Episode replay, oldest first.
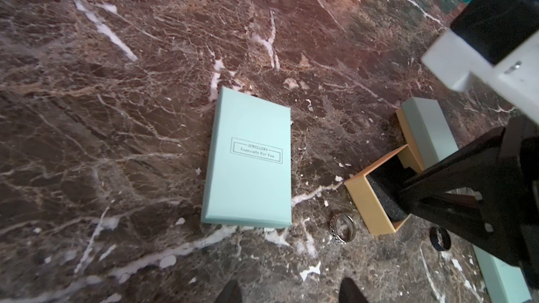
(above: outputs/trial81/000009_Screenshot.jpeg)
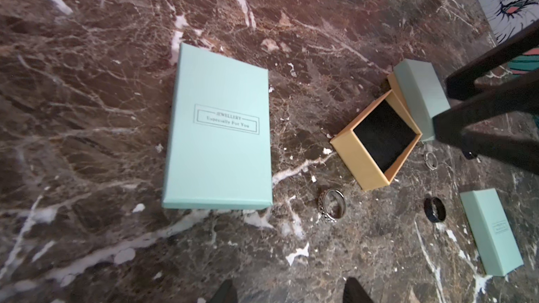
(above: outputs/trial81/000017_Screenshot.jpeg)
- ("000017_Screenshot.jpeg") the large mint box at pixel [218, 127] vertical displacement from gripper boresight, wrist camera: up 1.8 inches
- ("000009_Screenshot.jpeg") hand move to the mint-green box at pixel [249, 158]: left 1.0 inches; up 0.9 inches; forward 2.6 inches
